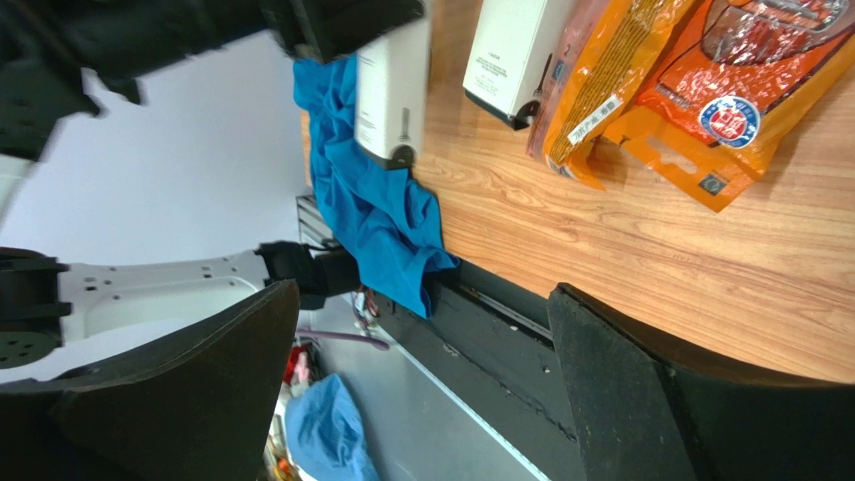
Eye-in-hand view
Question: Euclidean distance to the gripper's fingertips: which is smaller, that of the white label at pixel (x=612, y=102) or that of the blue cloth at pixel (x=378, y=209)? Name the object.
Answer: white label

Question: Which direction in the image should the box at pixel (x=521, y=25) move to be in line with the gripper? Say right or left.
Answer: left

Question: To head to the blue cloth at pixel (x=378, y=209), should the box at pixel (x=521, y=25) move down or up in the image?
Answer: down

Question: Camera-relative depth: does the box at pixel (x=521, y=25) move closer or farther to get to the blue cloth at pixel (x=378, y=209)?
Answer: farther

